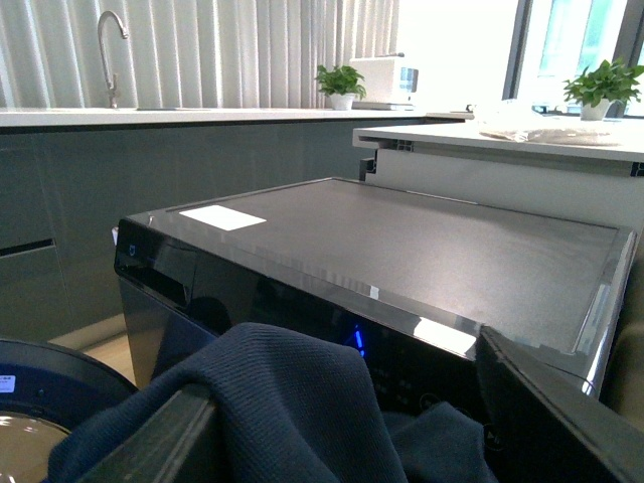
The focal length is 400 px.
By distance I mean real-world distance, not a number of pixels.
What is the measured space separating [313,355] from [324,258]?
35.3 centimetres

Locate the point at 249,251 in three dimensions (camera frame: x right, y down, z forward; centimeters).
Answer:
(-8.4, 0.5, 46.0)

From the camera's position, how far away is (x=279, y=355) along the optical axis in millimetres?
97

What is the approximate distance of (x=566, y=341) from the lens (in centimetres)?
30.5

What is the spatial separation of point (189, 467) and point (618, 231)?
0.696m

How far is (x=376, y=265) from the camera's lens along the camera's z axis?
0.444m

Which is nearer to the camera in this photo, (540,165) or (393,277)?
(393,277)

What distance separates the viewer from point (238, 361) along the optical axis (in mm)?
85

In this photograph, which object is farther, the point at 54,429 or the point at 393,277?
the point at 54,429

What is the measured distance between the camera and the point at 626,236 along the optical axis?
566mm

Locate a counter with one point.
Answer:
(201,116)

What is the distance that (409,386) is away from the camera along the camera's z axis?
0.307m

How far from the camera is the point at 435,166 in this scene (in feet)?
2.611

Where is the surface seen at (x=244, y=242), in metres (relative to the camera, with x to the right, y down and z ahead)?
(-0.096, -0.005, 0.491)

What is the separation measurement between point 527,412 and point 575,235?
583mm

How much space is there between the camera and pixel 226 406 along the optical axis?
0.251 feet

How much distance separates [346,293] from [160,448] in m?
0.310

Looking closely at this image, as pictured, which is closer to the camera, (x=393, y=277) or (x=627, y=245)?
(x=393, y=277)
